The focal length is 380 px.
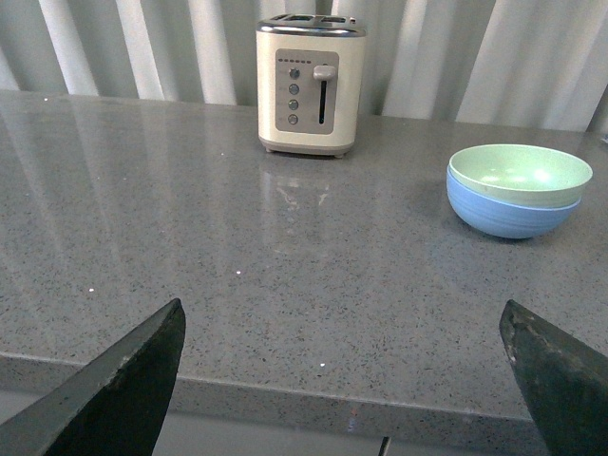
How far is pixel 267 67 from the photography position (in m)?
0.508

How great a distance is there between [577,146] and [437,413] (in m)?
0.674

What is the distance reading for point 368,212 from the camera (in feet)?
1.462

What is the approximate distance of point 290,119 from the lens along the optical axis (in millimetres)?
538

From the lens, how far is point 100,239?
380 millimetres

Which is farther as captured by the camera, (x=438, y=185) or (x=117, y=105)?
(x=117, y=105)

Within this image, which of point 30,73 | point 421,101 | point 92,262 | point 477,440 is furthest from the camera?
point 30,73

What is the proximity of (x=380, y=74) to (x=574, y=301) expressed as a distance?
0.591 metres

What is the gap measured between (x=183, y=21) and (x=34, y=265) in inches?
24.74

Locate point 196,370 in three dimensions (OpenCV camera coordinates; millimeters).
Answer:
(-73, 93, 256)

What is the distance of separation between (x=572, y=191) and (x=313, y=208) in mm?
258

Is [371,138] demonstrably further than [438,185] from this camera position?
Yes

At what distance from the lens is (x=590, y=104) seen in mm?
733

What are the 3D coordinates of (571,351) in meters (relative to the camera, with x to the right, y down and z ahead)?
(0.056, 0.024, 0.078)

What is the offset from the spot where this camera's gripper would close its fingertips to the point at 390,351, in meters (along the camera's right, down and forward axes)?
(0.054, 0.064, 0.173)

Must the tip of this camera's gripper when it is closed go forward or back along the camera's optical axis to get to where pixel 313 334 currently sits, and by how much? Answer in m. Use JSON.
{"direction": "forward", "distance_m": 0.183}

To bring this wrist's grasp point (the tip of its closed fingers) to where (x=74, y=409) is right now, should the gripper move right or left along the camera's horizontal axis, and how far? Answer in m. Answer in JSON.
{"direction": "left", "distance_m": 0.047}

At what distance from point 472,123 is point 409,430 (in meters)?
0.699

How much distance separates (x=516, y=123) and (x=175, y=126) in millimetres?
684

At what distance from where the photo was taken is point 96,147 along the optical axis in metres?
0.601

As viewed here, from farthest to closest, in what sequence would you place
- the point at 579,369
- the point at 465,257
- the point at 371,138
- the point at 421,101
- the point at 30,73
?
the point at 30,73 → the point at 421,101 → the point at 371,138 → the point at 465,257 → the point at 579,369

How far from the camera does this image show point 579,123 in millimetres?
750

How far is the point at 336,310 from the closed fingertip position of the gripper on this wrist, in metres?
0.211

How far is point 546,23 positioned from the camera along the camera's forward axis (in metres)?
0.690

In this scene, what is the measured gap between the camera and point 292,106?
527 mm

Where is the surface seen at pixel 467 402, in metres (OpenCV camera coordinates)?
(0.106, 0.109, 0.243)

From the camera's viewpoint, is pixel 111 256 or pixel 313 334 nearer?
pixel 313 334
